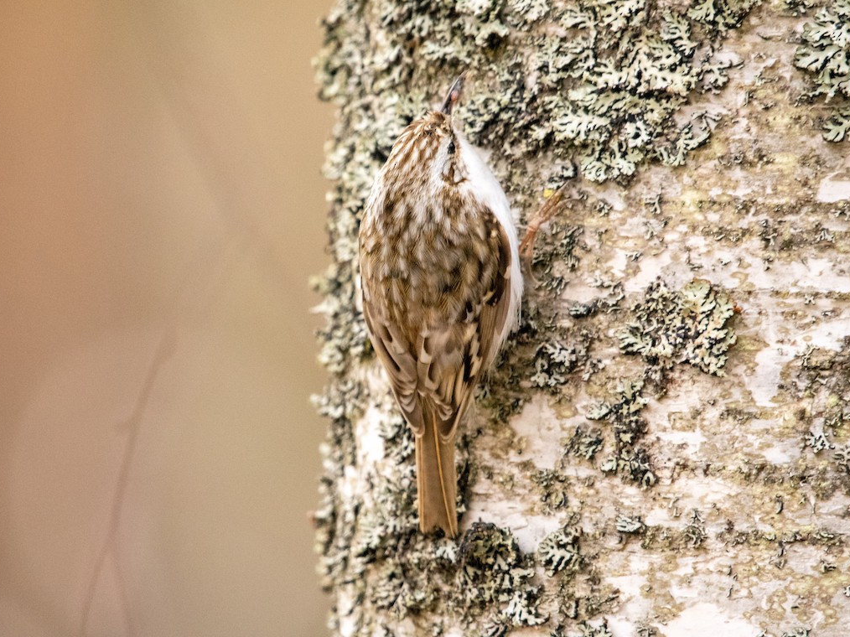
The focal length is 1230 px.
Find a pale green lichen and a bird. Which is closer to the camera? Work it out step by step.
Pale green lichen: at (681, 326), depth ≈ 30.4 cm
Bird: at (435, 292), depth ≈ 35.9 cm
Depths: 30.4 < 35.9
Closer: pale green lichen
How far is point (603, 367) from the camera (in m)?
0.313
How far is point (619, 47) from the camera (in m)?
0.317
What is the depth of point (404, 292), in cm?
35.8
